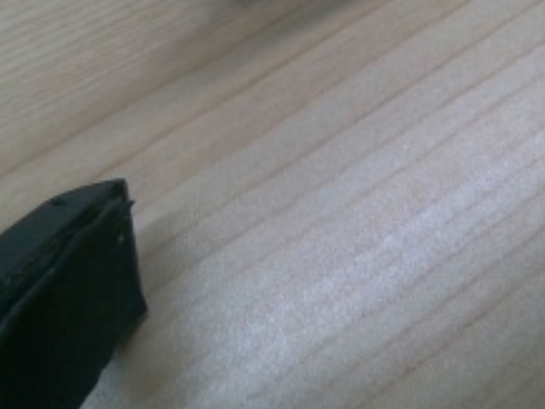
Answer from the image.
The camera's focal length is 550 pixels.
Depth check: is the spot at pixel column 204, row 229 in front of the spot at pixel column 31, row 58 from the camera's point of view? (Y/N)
Y
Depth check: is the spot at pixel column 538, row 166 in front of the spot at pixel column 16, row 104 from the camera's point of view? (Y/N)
Y
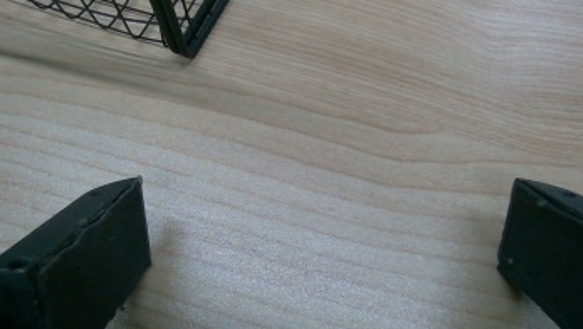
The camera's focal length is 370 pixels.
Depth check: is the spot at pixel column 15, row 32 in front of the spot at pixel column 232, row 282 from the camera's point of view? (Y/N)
N
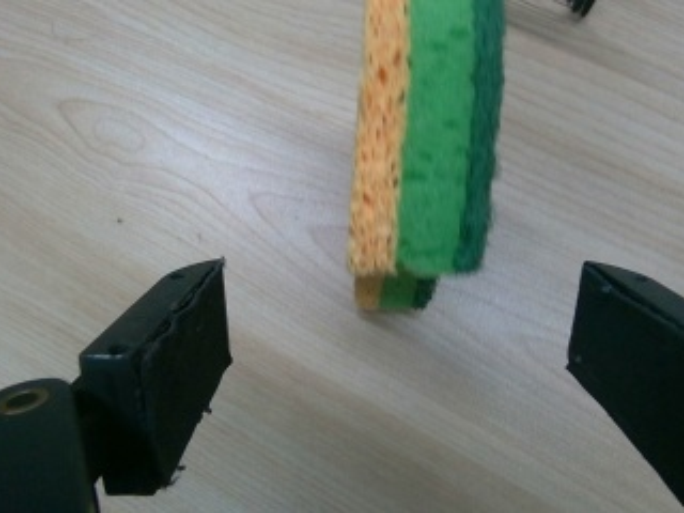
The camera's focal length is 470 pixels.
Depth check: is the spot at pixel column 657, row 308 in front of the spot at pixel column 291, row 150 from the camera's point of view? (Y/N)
Y
